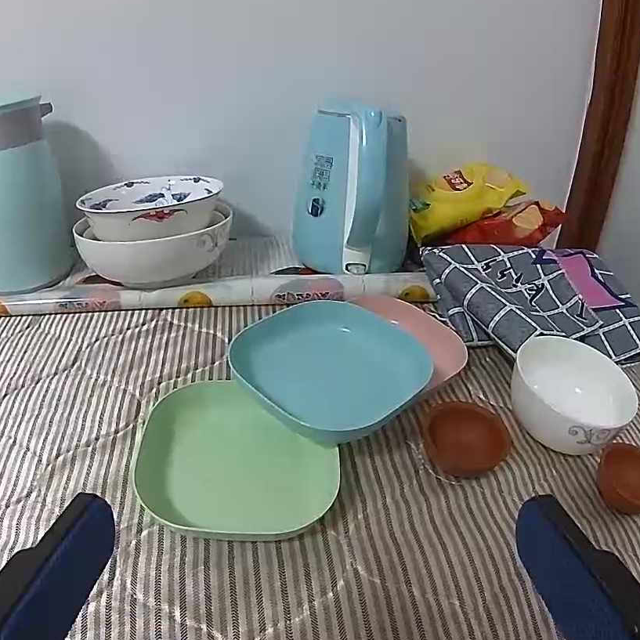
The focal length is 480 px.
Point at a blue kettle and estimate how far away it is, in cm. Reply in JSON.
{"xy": [370, 227], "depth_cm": 49.8}
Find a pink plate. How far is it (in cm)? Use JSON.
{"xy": [448, 351], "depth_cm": 46.1}
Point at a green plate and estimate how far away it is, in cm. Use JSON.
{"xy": [217, 468], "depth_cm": 35.0}
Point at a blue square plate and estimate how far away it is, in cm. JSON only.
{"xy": [326, 365], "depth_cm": 39.9}
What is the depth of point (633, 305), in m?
0.513
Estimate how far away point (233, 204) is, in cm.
65.6
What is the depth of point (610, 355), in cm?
48.6
